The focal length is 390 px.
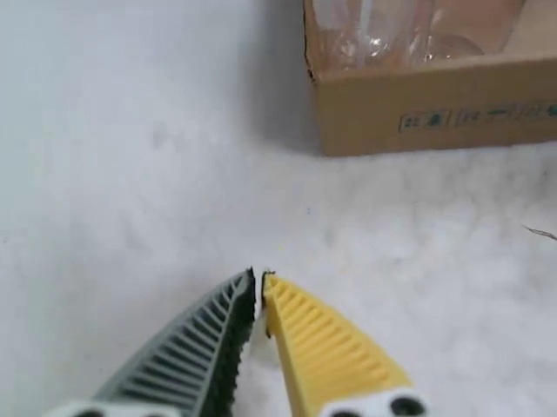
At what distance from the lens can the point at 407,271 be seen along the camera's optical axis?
15.6 cm

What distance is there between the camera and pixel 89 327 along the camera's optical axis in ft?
0.56

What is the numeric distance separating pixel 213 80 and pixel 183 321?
149mm

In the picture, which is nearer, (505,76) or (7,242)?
(505,76)

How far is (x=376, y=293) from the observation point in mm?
155

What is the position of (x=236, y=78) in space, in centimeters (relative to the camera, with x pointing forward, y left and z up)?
(21.2, 2.3, 7.1)

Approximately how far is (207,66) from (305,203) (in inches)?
4.02

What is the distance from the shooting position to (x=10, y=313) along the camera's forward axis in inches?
7.11

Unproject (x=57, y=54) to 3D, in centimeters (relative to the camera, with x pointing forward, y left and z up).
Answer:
(24.5, 13.8, 9.7)

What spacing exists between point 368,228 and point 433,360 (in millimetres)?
55

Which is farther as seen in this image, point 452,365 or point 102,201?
point 102,201

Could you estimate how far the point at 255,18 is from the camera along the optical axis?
0.23 meters

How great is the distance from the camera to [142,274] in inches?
6.95

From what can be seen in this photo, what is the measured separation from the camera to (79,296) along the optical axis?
0.18 m

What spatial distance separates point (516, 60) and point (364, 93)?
47 millimetres

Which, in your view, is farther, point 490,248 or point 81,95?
point 81,95

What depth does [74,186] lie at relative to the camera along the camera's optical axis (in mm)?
203

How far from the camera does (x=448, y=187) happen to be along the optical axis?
0.546 ft

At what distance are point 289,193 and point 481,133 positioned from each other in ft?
0.27

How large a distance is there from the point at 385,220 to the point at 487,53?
3.94 inches

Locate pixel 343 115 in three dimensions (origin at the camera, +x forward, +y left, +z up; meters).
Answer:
(0.149, -0.024, 0.036)
